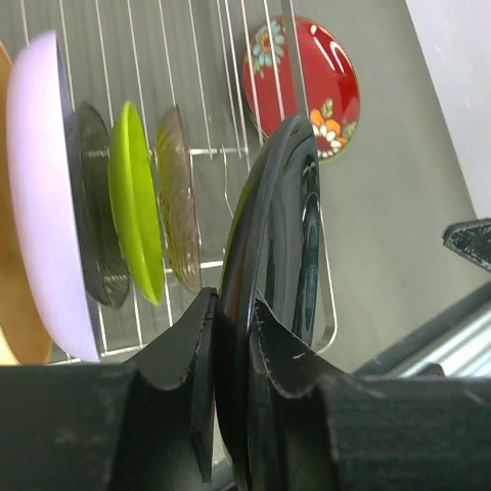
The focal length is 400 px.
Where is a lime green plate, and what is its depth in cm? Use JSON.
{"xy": [133, 199], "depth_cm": 23.4}
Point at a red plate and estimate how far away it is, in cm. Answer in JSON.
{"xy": [328, 72], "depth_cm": 45.7}
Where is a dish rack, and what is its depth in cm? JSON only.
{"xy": [153, 53], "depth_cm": 39.6}
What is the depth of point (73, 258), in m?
0.169
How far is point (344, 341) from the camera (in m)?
0.469
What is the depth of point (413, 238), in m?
0.523
